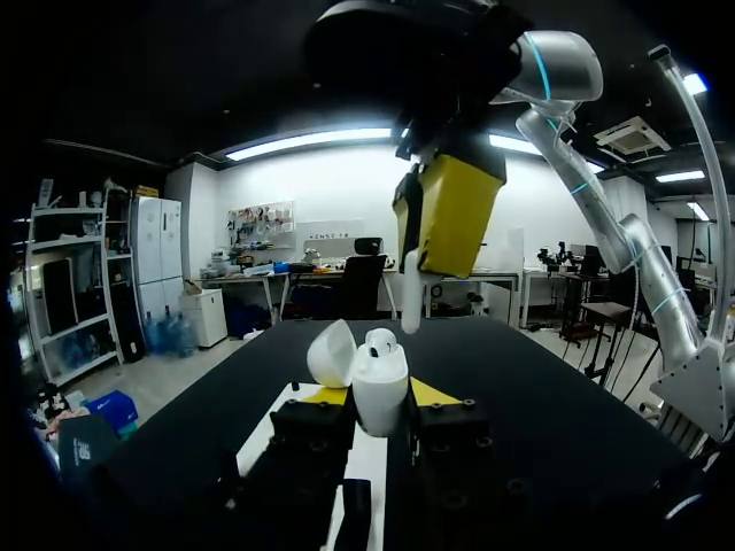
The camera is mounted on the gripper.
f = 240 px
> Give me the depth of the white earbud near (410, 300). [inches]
3.5 in.
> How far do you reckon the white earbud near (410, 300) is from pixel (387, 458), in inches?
8.2 in.
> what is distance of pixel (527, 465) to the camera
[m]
0.167 m.
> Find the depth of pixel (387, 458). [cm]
20.7 cm.
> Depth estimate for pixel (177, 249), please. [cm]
239.8 cm.
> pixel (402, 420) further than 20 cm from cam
No.
